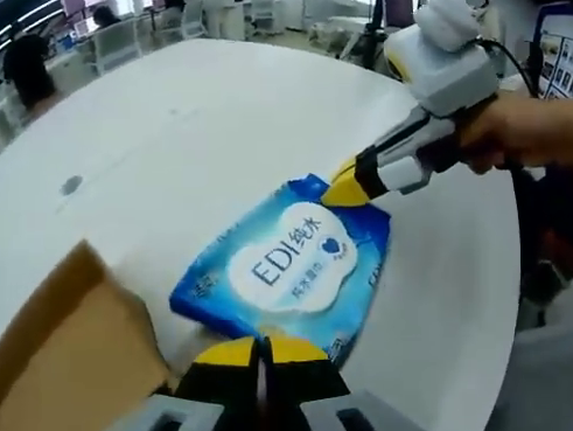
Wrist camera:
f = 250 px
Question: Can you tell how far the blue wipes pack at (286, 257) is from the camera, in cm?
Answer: about 17.6 cm

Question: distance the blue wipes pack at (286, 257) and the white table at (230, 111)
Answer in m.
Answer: about 0.292 m

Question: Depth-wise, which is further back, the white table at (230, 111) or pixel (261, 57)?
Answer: pixel (261, 57)

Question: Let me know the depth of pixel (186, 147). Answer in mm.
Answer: about 310 mm

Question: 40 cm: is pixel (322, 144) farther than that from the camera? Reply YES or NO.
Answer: NO

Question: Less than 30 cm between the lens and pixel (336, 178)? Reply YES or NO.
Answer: YES

